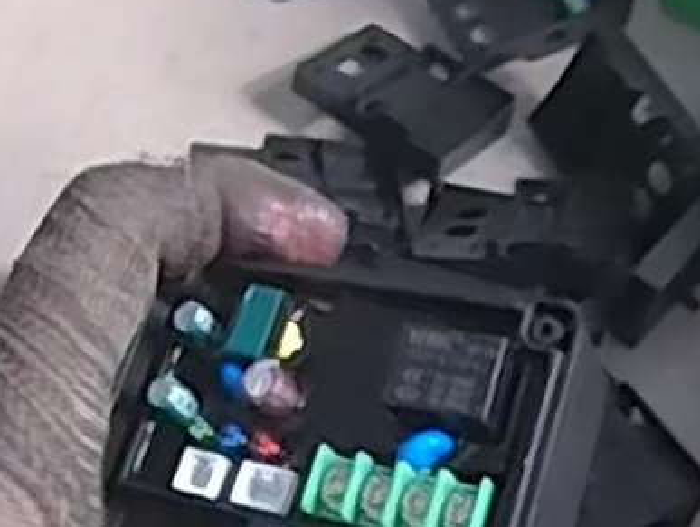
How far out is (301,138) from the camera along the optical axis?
89.3cm

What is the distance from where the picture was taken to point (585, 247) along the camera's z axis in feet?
2.588

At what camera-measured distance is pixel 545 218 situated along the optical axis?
2.732 feet

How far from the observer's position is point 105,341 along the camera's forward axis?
9.70 inches

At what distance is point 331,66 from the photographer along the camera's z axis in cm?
92.6

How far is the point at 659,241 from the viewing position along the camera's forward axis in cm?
80.3

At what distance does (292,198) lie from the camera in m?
0.266

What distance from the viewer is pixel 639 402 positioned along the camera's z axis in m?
0.808

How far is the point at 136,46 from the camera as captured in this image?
97.7 centimetres
